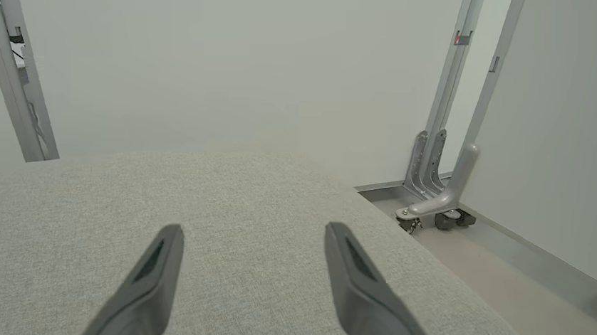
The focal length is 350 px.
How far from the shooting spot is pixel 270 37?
743 millimetres

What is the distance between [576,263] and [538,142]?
10.37 inches

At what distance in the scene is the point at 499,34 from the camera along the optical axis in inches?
33.57

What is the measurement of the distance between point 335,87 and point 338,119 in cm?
8.8

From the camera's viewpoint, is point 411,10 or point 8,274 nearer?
point 8,274

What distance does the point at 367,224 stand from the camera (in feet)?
1.173

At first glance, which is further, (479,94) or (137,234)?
(479,94)

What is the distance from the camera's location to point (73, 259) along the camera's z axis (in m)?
0.259

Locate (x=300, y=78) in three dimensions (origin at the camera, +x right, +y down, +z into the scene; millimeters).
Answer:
(2, -204, 820)

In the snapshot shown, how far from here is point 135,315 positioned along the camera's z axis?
2.81 inches

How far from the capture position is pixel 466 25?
92.4 cm

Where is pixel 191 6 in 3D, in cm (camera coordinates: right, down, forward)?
(-20.1, -30.5, 64.7)

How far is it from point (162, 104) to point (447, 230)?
0.877m

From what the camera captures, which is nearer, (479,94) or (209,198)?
(209,198)

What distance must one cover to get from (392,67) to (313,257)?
72.1 cm

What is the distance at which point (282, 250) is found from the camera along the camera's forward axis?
308 mm

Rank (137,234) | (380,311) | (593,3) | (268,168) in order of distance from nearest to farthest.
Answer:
(380,311)
(137,234)
(268,168)
(593,3)

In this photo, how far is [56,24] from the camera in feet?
1.837

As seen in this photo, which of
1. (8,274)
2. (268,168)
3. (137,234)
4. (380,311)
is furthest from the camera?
(268,168)

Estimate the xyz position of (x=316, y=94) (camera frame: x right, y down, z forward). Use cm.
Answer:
(4.1, -17.4, 85.9)

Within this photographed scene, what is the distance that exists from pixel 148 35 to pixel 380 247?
57.1 cm

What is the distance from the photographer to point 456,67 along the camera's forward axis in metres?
0.971

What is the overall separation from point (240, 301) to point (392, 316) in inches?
7.75
